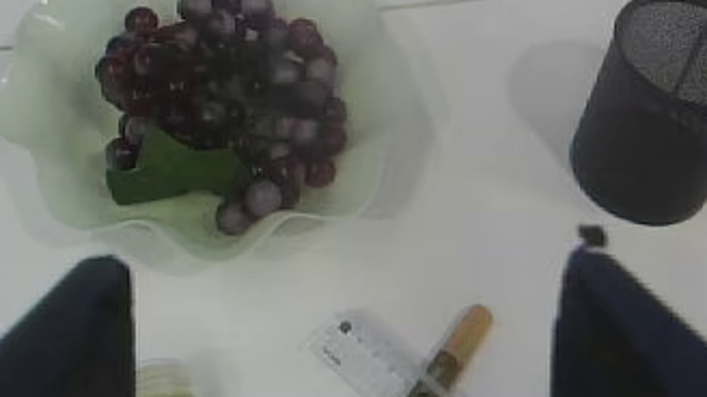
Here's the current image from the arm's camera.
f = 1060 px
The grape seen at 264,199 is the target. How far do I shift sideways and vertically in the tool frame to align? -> Left 3.6 centimeters, down 19.1 centimeters.
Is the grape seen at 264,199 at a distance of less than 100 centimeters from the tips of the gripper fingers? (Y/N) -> Y.
